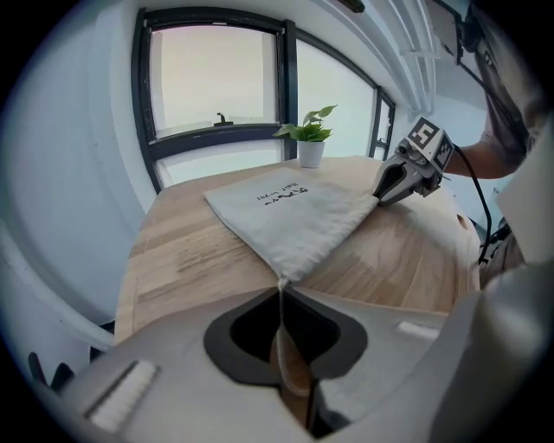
Query: How much larger is the depth of the point at (182,136) than that of the bag near (293,213)?
Result: Around 313 mm deeper.
Query: Is it the point at (321,299) or the point at (241,175) that's closer to the camera?
Result: The closer one is the point at (321,299).
Query: Relative to the camera, is the point at (237,272) nearer than the point at (288,237)?
Result: Yes
Query: From where the camera sits, does the point at (369,200) lie nearer than the point at (322,315)?
Result: No
